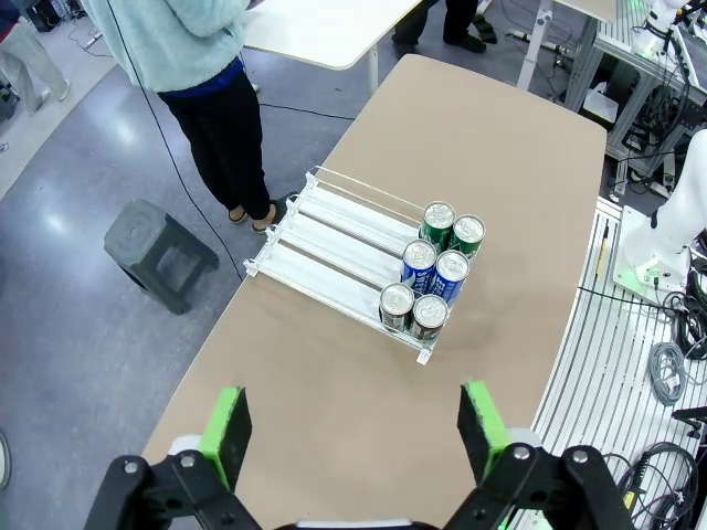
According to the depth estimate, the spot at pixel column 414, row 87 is 3.1 ft from the camera.
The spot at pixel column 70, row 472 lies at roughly 4.5 ft from the camera.
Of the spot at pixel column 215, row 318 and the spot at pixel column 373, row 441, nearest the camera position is the spot at pixel column 373, row 441.
